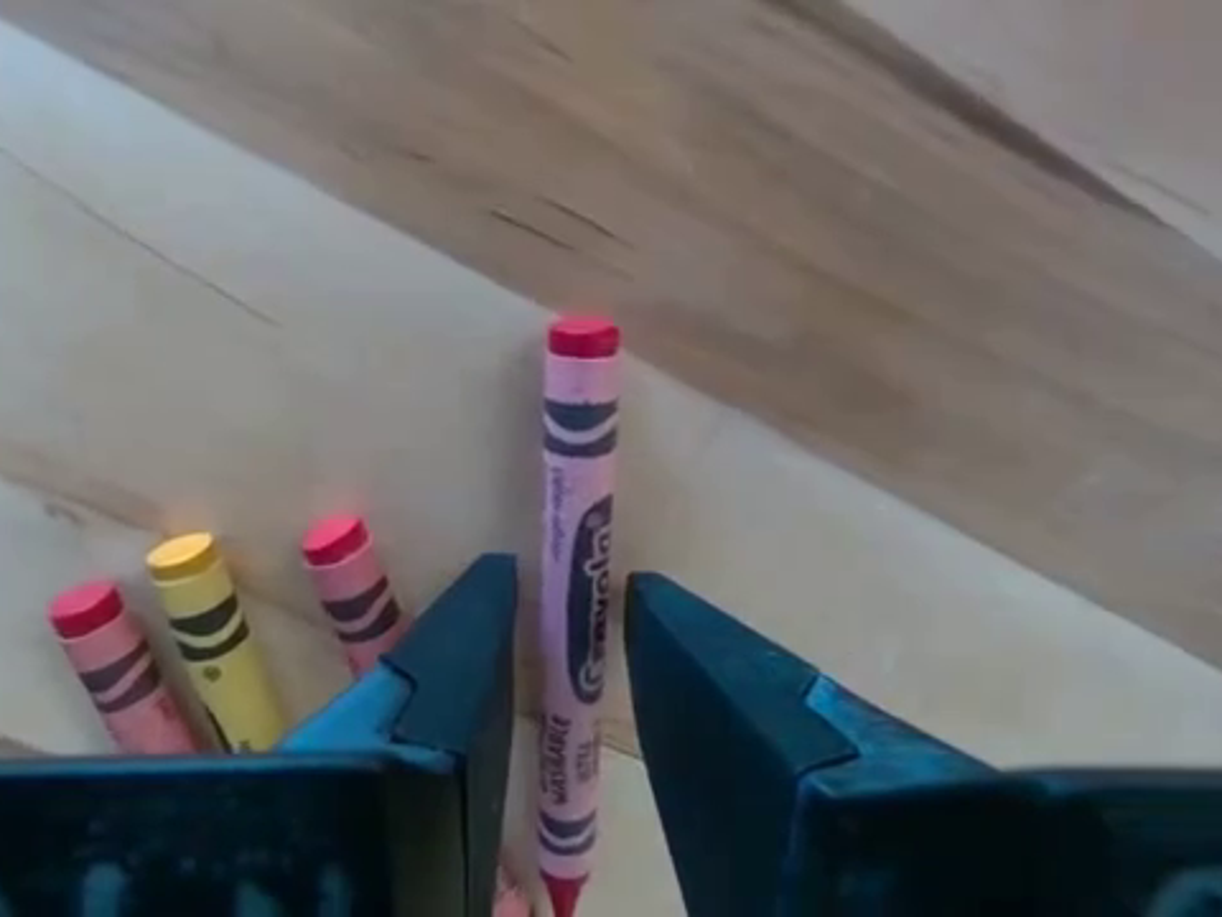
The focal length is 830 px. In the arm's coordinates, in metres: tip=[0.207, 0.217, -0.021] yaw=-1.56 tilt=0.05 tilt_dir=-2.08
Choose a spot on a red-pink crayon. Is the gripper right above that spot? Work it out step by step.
Red-pink crayon: pixel (574, 485)
Where the gripper would land: (586, 600)
Gap right in the image ≈ -0.004 m
Gap up in the image ≈ 0.022 m
Image right, in the arm's axes = (cos(yaw), sin(yaw)) = (cos(-1.56), sin(-1.56)) = (0.011, -1.000)
Image up, in the arm's axes = (-sin(yaw), cos(yaw)) = (1.000, 0.011)
Move = gap right · image right + gap up · image up = -0.004 · (0.011, -1.000) + 0.022 · (1.000, 0.011) = (0.022, 0.004) m
Goal = tip + move = (0.207, 0.217) + (0.022, 0.004) = (0.229, 0.221) m
Distance to move = √(0.022² + 0.004²) = 0.022 m
Lined up (within 0.02 m)? 0.022 ≥ 0.02, so no
